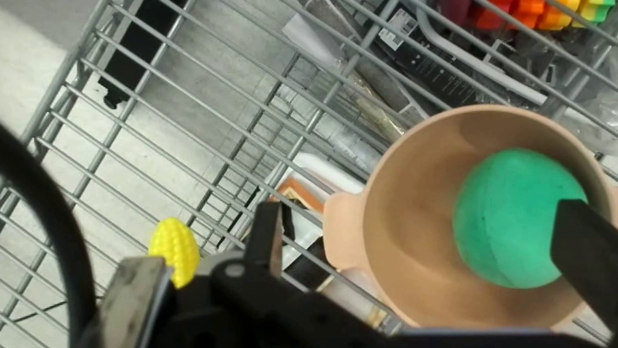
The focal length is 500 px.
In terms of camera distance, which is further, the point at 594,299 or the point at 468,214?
the point at 468,214

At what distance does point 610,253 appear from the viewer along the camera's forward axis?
0.13 metres

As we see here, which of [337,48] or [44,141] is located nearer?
[44,141]

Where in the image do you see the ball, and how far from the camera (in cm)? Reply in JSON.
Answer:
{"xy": [508, 219], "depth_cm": 25.8}

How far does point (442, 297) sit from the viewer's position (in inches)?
10.95

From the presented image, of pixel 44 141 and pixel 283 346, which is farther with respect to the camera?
pixel 44 141

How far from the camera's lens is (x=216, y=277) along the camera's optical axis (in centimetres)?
11.7

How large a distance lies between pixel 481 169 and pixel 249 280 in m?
0.20

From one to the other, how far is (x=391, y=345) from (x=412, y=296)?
196mm

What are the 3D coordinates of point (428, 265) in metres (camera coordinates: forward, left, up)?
(0.290, -0.070, -0.053)

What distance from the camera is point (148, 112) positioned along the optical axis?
107.9 cm

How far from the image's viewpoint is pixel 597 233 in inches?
5.32

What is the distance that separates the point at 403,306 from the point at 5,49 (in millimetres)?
1167

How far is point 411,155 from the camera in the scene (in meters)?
0.27

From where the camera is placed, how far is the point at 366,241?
10.82 inches

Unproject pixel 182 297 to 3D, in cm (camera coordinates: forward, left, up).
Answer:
(11.6, 2.9, -2.8)

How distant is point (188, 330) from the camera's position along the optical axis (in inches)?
4.36

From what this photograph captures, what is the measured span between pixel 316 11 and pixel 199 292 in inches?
30.92
